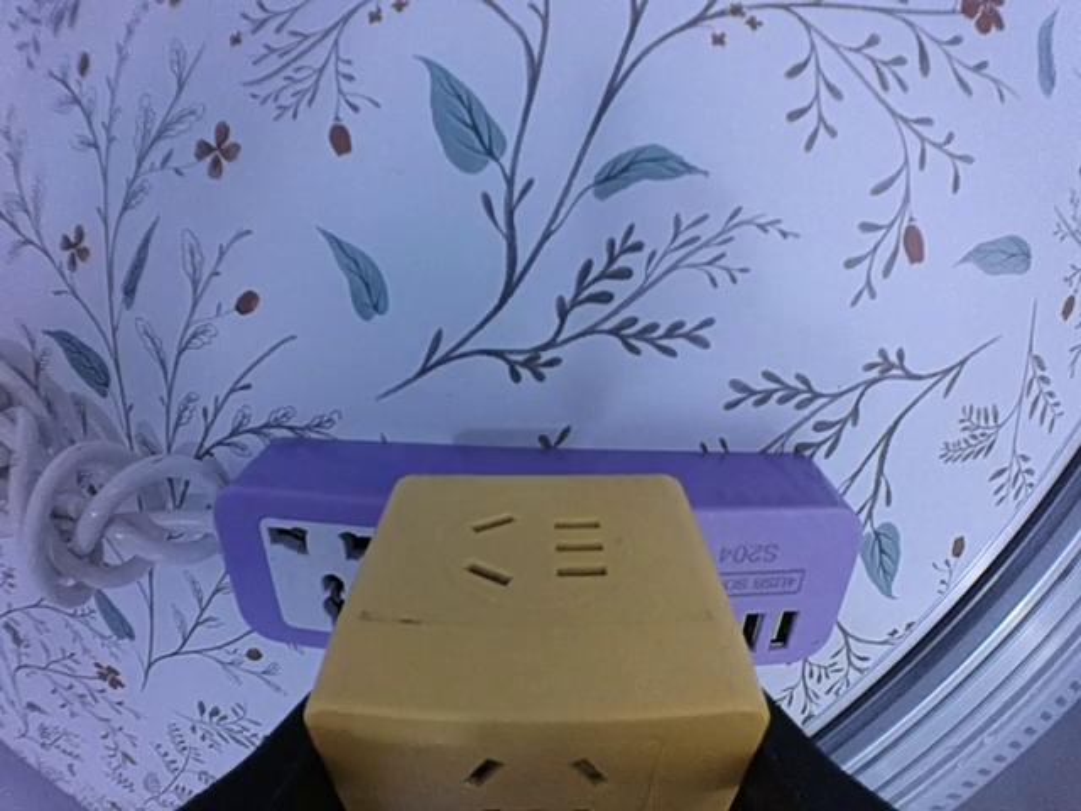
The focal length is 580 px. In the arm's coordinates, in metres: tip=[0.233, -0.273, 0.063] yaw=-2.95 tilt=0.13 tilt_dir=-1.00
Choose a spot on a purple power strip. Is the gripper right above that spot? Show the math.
Purple power strip: pixel (794, 516)
Where the gripper would land: (548, 515)
Offset right in the image ≈ 0.056 m
Offset up in the image ≈ 0.017 m
Image right, in the arm's axes = (cos(yaw), sin(yaw)) = (cos(-2.95), sin(-2.95)) = (-0.982, -0.190)
Image up, in the arm's axes = (-sin(yaw), cos(yaw)) = (0.190, -0.982)
Move = offset right × image right + offset up × image up = 0.056 × (-0.982, -0.190) + 0.017 × (0.190, -0.982) = (-0.052, -0.027) m
New position = tip + move = (0.233, -0.273) + (-0.052, -0.027) = (0.181, -0.300) m
Distance to move = √((-0.052)² + (-0.027)²) = 0.059 m
Lined up (within 0.02 m)? 0.059 ≥ 0.02, so no
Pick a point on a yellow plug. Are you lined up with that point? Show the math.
Yellow plug: pixel (541, 678)
Where the gripper would land: (548, 515)
Offset right in the image ≈ 0.002 m
Offset up in the image ≈ 0.028 m (measured in the arm's xy plane; from this camera angle, the point appears below the landing spot)
Image right, in the arm's axes = (cos(yaw), sin(yaw)) = (cos(-2.95), sin(-2.95)) = (-0.982, -0.190)
Image up, in the arm's axes = (-sin(yaw), cos(yaw)) = (0.190, -0.982)
Move = offset right × image right + offset up × image up = 0.002 × (-0.982, -0.190) + 0.028 × (0.190, -0.982) = (0.003, -0.028) m
New position = tip + move = (0.233, -0.273) + (0.003, -0.028) = (0.236, -0.301) m
Distance to move = √(0.003² + (-0.028)²) = 0.028 m
Lined up (within 0.02 m)? 0.028 ≥ 0.02, so no
